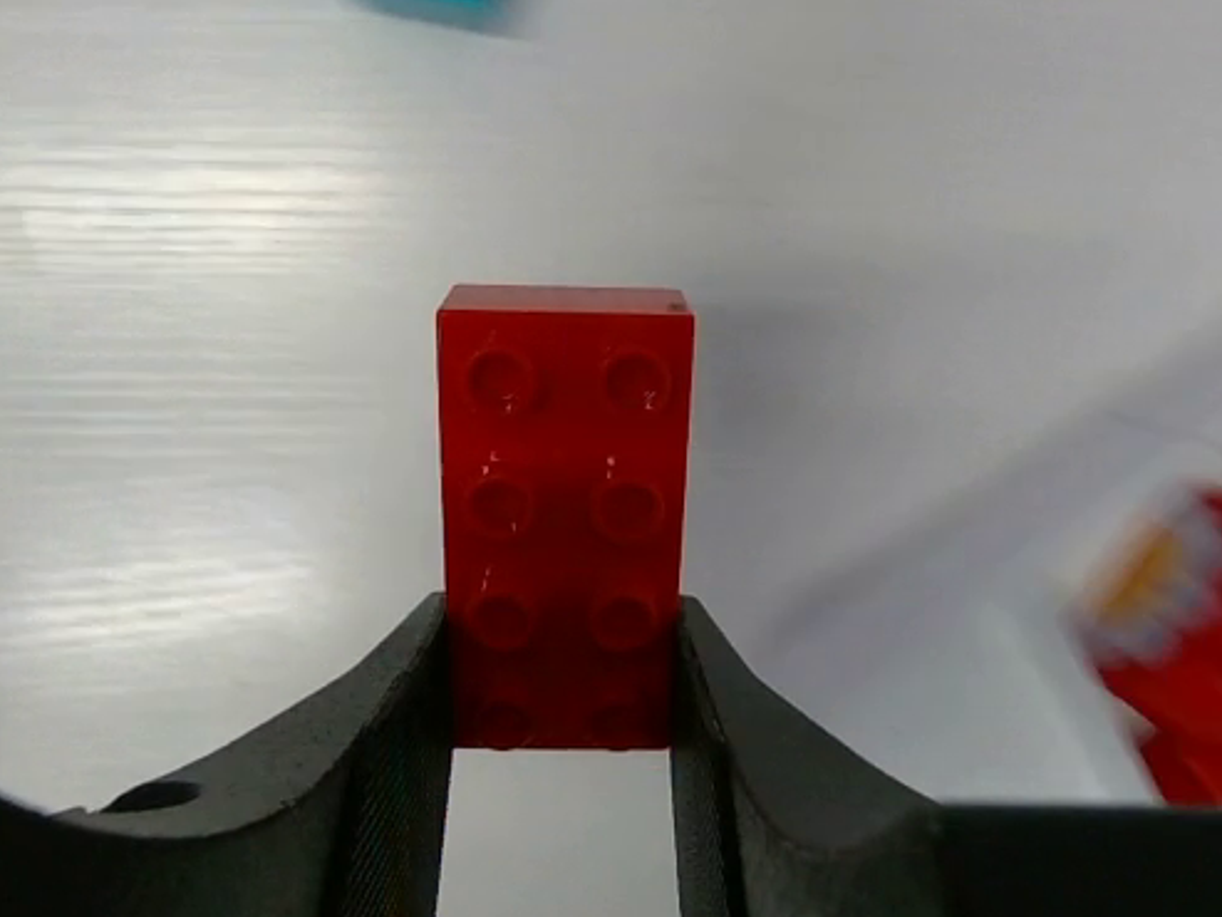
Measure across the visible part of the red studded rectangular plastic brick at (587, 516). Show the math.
Real size ~ 3.1 cm
Opposite edges: (444, 516), (682, 516)
Size in pixels = 682 - 444 = 238 px
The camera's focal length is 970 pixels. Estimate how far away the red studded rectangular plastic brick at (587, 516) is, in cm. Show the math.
Depth = focal length * real size / size in pixels = 970 * 3.1 / 238 = 12.6 cm
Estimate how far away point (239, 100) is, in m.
0.23
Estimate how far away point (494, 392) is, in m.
0.12
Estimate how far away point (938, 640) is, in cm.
29.0
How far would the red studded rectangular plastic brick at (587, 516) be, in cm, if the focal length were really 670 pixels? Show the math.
Depth = focal length * real size / size in pixels = 670 * 3.1 / 238 = 8.7 cm
